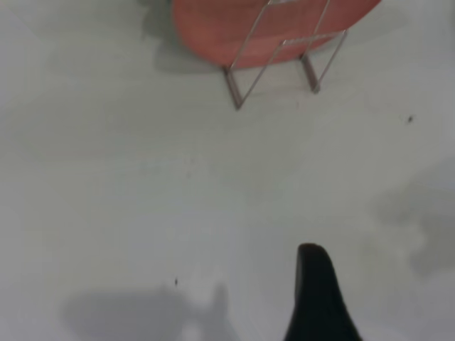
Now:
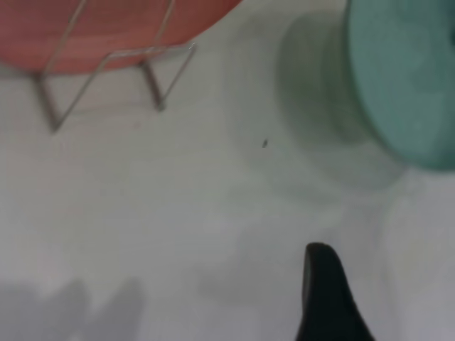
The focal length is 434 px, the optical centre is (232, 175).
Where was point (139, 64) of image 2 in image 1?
[299, 57]
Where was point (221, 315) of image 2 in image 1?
[367, 260]
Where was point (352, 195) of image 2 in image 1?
out of view
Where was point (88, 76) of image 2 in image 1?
[261, 67]
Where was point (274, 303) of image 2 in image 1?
[417, 257]
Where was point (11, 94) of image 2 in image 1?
[208, 84]
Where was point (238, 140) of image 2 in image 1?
[384, 116]
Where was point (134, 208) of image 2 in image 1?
[294, 168]
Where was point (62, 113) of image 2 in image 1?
[242, 96]
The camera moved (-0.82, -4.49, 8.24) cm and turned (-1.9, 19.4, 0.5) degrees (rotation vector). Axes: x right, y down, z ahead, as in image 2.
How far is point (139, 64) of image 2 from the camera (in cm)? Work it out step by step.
Match in image 1: (299, 57)
Lens distortion: small
Corrected for the turn = (299, 57) rotated by (1.9, -19.4, -0.5) degrees = (149, 41)
Disparity in y = 41 - 64 = -23 px
Pixels from centre = 41 - 175 = -134 px
Depth = (focal length * move down - pixels from centre * move ahead) / disparity = (434 * (-4.49) - (-134) * 8.24) / (-23) = (-1948.66 - (-1104.16)) / (-23) = -844.5 / (-23) = 36.7 cm
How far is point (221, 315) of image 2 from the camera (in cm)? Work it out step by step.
Match in image 1: (367, 260)
Lens distortion: small
Corrected for the turn = (367, 260) rotated by (1.9, -19.4, -0.5) degrees = (216, 241)
Disparity in y = 241 - 315 = -74 px
Pixels from centre = 241 - 175 = 66 px
Depth = (focal length * move down - pixels from centre * move ahead) / disparity = (434 * (-4.49) - 66 * 8.24) / (-74) = (-1948.66 - 543.84) / (-74) = -2492.5 / (-74) = 33.7 cm
